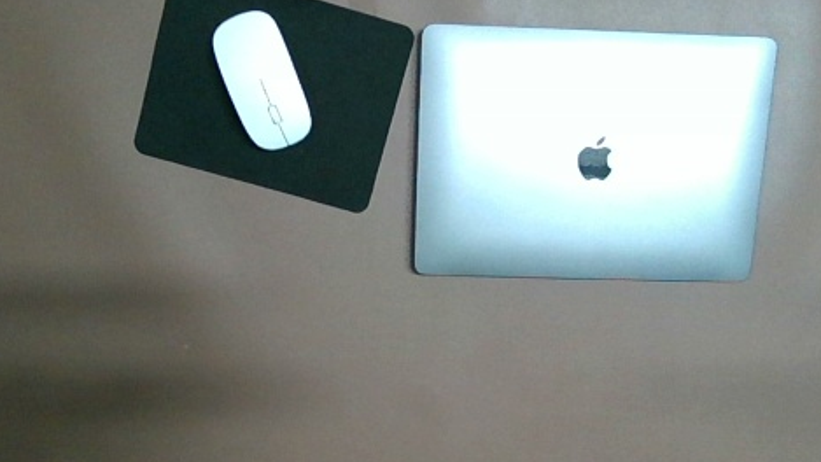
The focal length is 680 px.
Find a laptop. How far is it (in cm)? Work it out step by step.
Position in the image: (585, 154)
Edges: (419, 148), (762, 162)
Size in pixels = sqrt((762 - 419)^2 + (162 - 148)^2) = 343 px
Real size: about 30.2 cm
Depth = focal length * real size / size in pixels = 680 * 30.2 / 343 = 59.9 cm
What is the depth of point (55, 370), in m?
0.619
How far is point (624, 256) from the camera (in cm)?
60.5
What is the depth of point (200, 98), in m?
0.577
